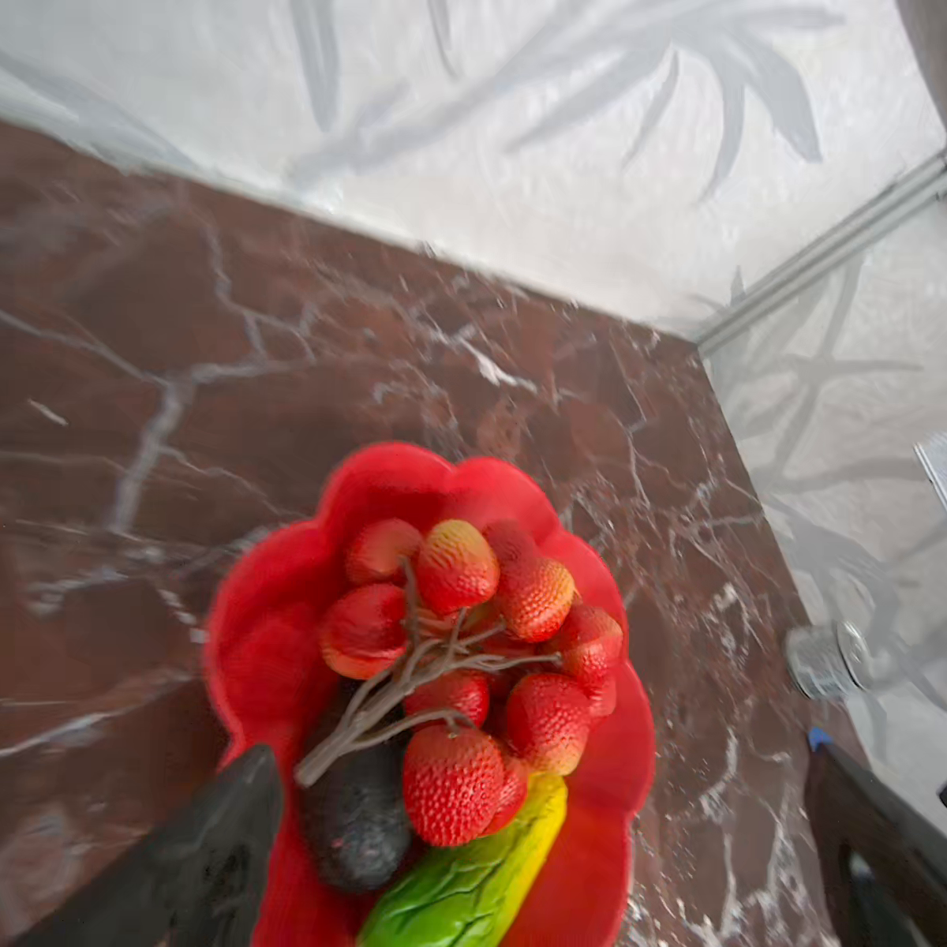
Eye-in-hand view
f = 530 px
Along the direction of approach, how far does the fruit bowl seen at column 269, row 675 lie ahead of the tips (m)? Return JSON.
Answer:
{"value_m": 0.107}
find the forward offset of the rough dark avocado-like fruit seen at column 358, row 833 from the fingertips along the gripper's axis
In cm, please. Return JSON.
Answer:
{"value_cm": 6.6}
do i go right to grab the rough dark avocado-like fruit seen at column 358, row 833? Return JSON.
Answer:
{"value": false}
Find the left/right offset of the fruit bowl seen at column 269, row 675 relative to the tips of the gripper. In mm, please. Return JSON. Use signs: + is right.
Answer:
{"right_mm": -115}
